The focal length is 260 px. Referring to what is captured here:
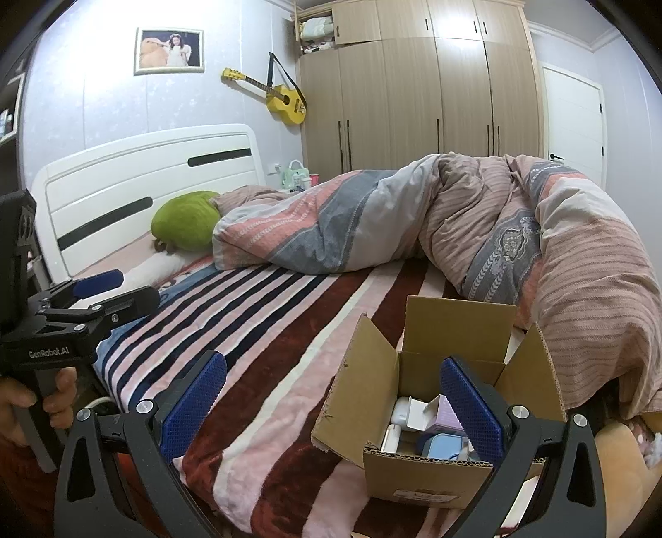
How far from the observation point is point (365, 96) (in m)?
1.72

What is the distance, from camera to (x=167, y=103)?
37.33 inches

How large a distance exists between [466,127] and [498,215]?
1.57m

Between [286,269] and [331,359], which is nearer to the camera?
[331,359]

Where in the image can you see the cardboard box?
[434,397]

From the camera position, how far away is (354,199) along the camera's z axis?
666 millimetres

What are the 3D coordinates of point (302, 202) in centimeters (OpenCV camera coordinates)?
(-9.1, -27.2, 85.1)

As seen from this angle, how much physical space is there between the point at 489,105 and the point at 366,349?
7.023 ft

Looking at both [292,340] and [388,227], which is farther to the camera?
[388,227]

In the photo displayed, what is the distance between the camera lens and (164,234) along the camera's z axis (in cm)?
76.1

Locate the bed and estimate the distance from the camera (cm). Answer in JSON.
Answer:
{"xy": [265, 331], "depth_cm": 52.0}

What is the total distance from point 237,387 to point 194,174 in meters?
1.25

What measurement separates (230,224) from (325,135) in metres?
1.76

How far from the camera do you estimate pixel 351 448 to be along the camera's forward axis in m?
0.18

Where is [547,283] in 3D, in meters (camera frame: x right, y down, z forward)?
(0.315, 0.003, 0.268)

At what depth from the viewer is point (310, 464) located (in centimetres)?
26.5

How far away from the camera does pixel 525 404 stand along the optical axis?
0.550 feet

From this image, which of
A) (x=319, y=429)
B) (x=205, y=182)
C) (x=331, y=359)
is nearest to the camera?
(x=319, y=429)

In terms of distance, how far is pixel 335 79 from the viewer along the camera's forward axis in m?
1.73
